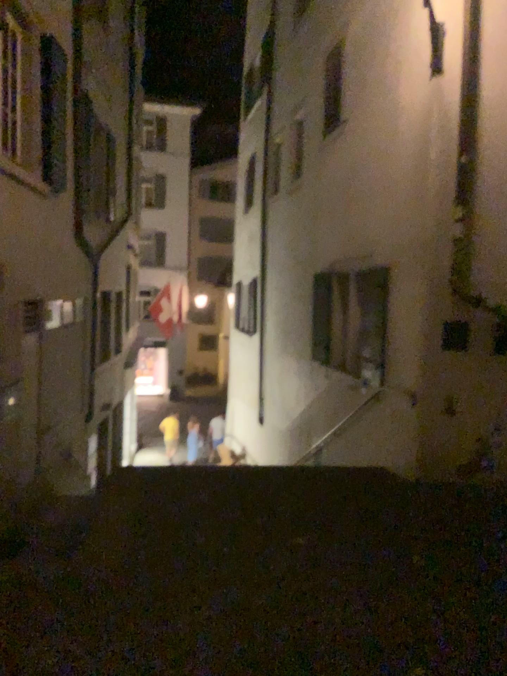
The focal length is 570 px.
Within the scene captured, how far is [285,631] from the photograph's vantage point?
291 centimetres

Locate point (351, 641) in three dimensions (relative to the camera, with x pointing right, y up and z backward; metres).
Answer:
(0.50, -1.57, -2.85)

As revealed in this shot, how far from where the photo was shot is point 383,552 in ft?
12.7

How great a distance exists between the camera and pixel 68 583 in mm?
3293

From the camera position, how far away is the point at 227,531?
4.13 metres

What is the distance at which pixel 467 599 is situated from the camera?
10.9ft

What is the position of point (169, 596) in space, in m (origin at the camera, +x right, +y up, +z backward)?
(-0.47, -1.50, -3.19)

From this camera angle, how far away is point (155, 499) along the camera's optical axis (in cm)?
484

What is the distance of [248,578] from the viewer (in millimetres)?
3432

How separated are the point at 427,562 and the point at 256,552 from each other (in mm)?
1133

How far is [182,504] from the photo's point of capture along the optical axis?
4.69 meters

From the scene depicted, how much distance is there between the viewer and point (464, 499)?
4.89 metres

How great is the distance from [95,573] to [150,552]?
42 cm

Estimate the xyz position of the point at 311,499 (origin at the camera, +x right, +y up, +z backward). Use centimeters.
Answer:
(51, -145, -487)
